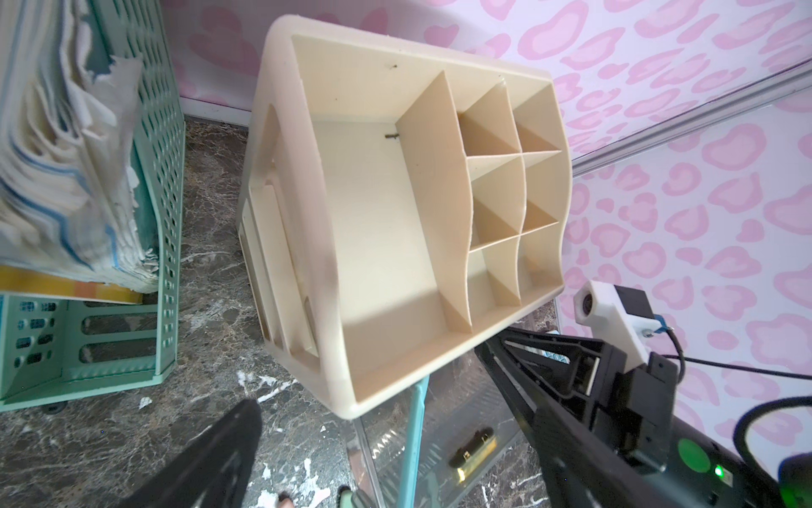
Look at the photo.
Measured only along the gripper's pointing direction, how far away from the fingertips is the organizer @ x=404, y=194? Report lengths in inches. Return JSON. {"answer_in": 5.0}
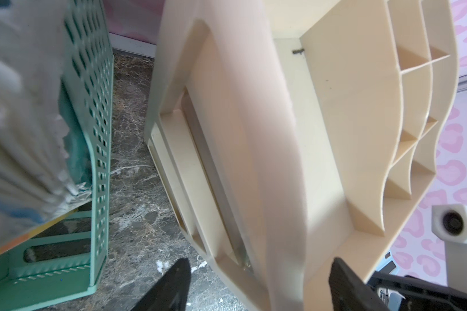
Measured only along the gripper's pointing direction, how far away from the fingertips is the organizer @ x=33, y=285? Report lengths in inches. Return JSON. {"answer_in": 2.0}
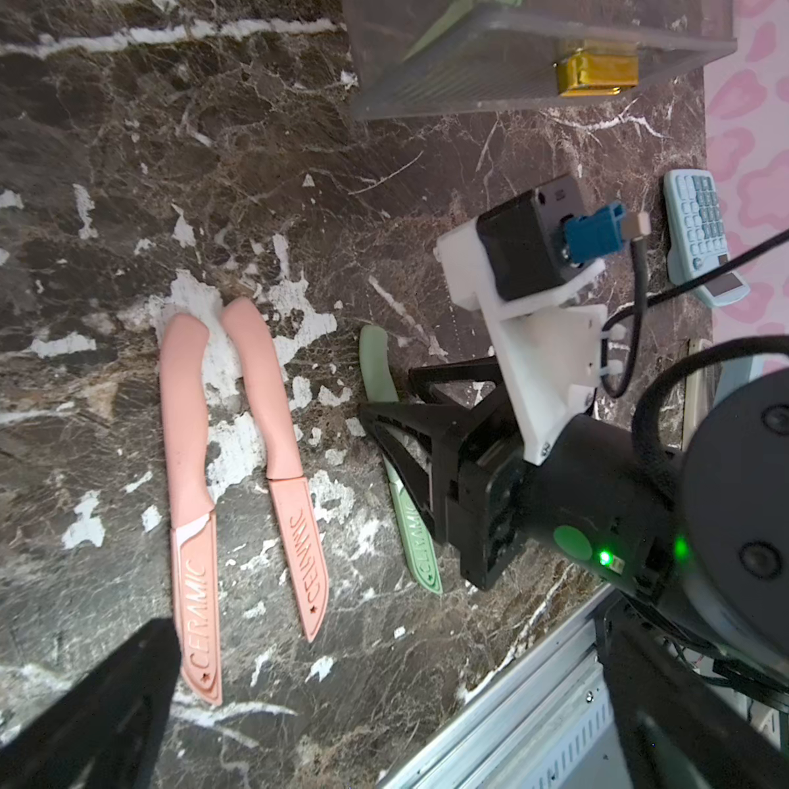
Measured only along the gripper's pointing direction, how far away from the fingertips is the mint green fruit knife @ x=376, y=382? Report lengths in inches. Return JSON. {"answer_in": 6.8}
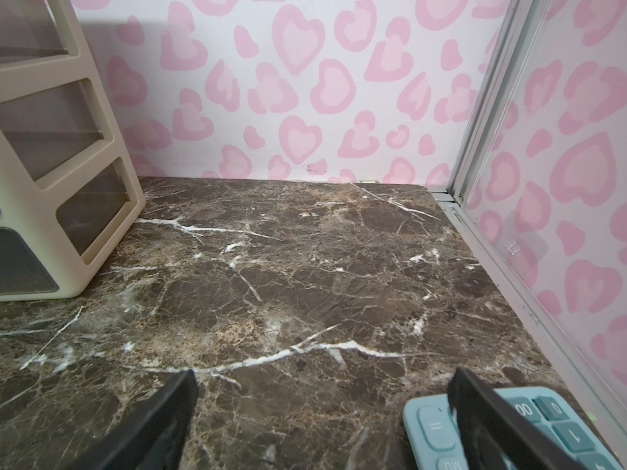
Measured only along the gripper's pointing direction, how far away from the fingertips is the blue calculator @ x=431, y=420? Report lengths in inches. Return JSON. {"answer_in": 1.7}
